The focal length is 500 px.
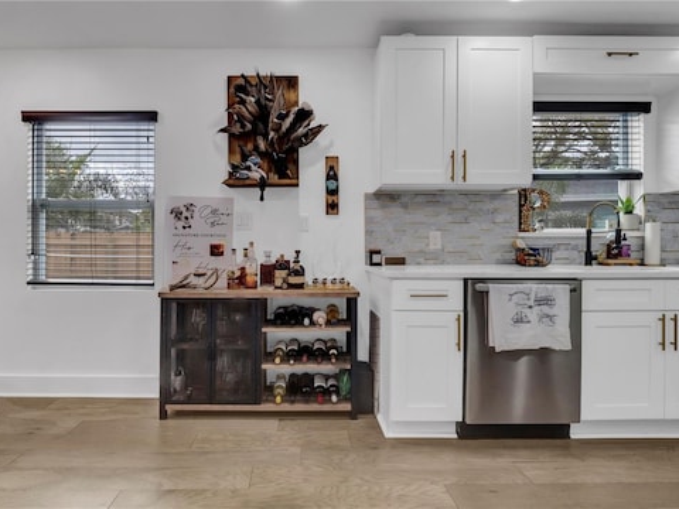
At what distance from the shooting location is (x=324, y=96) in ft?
10.6

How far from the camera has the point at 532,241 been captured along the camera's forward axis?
328 cm

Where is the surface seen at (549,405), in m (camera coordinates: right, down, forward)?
(1.06, 0.76, 2.61)

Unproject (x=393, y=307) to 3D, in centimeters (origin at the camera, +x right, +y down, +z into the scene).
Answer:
(28, 27, 259)

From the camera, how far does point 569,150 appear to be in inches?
132

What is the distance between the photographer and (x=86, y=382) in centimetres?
315

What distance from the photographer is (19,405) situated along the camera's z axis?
295 cm

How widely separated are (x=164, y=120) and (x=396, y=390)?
221 centimetres

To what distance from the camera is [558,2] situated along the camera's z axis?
2.68m

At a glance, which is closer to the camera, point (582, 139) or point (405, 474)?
point (405, 474)

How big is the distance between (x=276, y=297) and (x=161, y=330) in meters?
0.67

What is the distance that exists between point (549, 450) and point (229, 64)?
2.87 meters

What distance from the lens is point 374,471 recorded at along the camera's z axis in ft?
7.25

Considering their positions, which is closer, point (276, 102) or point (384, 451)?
point (384, 451)

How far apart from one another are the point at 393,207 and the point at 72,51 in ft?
7.60

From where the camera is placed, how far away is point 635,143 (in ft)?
11.0

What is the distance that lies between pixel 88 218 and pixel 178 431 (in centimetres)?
157

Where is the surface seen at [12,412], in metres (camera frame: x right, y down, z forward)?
(-1.92, 0.93, 2.82)

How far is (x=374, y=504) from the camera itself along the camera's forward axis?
193 centimetres

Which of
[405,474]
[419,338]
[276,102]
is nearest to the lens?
[405,474]

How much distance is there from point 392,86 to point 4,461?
2695 millimetres

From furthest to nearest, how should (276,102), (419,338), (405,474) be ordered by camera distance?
(276,102)
(419,338)
(405,474)
